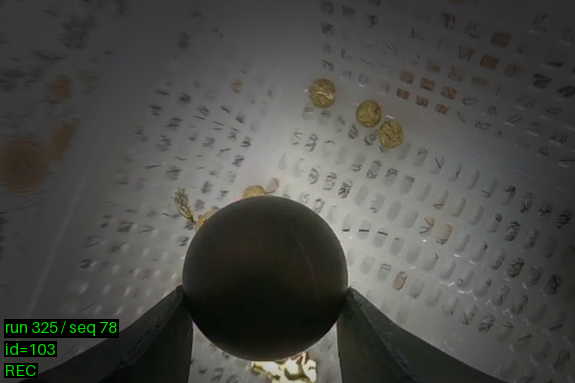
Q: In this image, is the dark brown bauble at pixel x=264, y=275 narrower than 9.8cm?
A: yes
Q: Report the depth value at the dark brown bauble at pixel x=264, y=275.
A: 12.3cm
